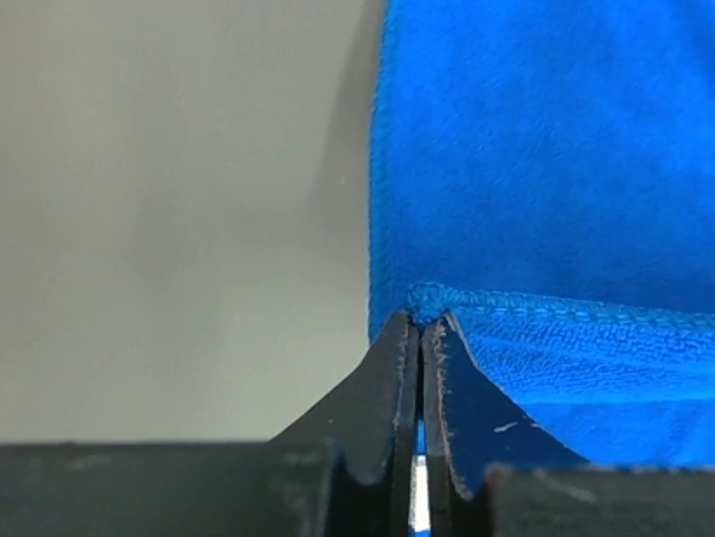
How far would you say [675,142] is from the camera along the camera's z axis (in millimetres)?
226

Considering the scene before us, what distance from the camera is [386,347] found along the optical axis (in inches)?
4.67

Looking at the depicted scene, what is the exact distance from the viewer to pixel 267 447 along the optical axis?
35 mm

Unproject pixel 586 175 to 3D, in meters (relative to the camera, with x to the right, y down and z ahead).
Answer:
(0.077, -0.031, 0.223)

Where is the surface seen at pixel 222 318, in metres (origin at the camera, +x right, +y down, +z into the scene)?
(-0.043, 0.016, 0.225)

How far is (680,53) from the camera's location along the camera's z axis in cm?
22.4

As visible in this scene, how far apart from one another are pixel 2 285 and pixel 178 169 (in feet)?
0.203

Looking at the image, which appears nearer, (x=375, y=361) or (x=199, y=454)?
(x=199, y=454)

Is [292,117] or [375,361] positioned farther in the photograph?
[292,117]

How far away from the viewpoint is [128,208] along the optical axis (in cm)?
21.5

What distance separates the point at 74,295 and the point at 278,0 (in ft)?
0.363

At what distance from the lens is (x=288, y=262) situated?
226mm

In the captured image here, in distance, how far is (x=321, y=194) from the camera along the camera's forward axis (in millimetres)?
224

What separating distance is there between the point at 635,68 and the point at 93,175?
0.587 ft

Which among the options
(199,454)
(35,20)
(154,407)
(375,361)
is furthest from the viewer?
(154,407)

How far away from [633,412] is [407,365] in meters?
0.165

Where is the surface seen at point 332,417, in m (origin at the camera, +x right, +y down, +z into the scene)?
(-0.003, 0.019, 0.089)

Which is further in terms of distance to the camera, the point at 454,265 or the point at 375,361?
the point at 454,265

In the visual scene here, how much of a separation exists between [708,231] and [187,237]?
178 millimetres

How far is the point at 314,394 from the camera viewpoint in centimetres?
23.4

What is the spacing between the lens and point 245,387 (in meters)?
0.230

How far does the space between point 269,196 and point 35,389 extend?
0.093 m

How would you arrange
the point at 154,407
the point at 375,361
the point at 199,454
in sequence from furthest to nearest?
1. the point at 154,407
2. the point at 375,361
3. the point at 199,454
